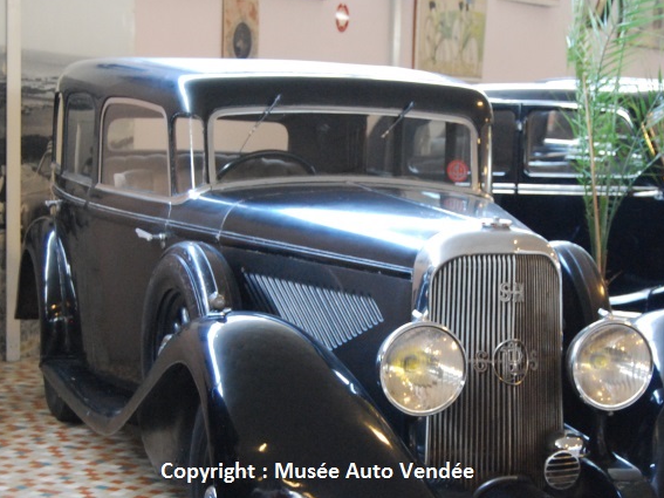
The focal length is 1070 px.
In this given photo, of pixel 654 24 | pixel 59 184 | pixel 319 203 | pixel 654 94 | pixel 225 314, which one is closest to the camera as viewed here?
pixel 225 314

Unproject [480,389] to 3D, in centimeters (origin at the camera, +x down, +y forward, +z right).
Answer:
(37, 281, 39)

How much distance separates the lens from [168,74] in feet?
12.6

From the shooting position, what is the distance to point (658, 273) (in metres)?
6.43

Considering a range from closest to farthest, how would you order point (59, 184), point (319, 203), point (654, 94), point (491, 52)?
point (319, 203)
point (59, 184)
point (654, 94)
point (491, 52)

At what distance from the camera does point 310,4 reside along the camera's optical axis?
7.29m

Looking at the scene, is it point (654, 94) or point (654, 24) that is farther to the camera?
point (654, 24)

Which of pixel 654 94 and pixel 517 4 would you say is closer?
pixel 654 94

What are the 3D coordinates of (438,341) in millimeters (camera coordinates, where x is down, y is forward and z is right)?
(230, 2651, 265)

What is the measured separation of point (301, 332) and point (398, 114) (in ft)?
4.32

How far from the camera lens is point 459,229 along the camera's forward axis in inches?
113

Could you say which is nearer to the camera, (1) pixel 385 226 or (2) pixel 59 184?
(1) pixel 385 226

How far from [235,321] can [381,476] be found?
592 millimetres

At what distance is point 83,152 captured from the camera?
448 centimetres

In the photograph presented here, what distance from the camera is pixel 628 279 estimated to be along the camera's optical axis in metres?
6.48

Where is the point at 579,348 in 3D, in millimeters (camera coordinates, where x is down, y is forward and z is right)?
(269, 2874, 667)

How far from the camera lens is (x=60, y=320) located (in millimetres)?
4481

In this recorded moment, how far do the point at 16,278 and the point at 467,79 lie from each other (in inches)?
190

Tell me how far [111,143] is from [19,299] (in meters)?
1.11

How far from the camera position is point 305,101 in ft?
12.3

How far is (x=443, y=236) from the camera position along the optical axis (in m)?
2.83

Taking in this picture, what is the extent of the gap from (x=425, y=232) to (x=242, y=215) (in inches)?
27.9

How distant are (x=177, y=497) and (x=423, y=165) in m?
1.47
